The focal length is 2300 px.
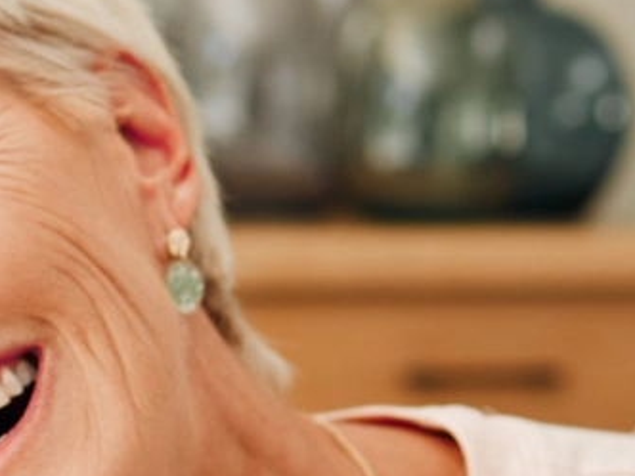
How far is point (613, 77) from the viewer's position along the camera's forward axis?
292cm

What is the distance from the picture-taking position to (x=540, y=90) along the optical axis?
2.86 meters

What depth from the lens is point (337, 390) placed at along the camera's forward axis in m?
2.57

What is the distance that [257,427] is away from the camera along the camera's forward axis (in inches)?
49.0

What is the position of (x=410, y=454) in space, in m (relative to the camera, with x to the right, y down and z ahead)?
(0.05, 0.12, 1.33)

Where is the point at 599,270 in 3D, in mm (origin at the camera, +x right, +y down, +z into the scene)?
(306, 37, 2651)

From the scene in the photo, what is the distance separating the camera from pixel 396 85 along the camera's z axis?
2.81 m

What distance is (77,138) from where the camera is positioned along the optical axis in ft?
3.80

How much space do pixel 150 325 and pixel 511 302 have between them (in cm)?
155

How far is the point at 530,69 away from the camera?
2861mm

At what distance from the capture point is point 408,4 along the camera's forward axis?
9.27ft

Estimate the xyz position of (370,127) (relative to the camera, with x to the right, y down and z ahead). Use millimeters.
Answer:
(58, -133, 2818)

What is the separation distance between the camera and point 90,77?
118 cm
